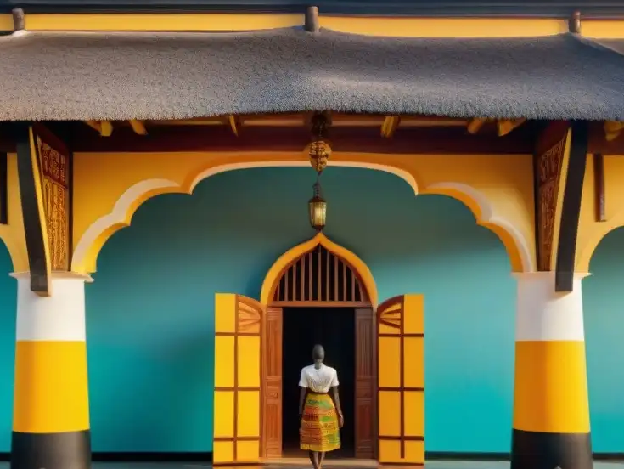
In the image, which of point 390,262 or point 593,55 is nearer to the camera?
point 593,55

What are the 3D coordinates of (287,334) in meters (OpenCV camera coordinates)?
(-0.34, 1.38, 12.96)

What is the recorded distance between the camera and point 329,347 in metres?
12.8

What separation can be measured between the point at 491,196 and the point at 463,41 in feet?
4.95

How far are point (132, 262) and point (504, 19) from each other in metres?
4.57

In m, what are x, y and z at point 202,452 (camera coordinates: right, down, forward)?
(-1.16, 2.31, 9.92)

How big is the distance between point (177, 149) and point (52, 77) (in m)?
1.34

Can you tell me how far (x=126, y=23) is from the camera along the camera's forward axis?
9.23 meters

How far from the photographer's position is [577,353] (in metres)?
8.37

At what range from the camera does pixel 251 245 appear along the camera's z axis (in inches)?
399

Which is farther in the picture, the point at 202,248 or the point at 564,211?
the point at 202,248

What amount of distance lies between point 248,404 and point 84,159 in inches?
112

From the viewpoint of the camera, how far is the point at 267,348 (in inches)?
389

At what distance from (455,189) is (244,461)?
3.38m

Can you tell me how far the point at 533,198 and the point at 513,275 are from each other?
0.74 metres

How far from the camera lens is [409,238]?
403 inches

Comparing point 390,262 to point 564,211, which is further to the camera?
point 390,262

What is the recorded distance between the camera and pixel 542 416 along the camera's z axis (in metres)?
8.37

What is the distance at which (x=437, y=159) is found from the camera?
29.0 feet

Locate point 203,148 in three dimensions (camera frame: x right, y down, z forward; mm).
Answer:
(-1014, -803, 8809)

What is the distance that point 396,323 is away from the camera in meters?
9.53
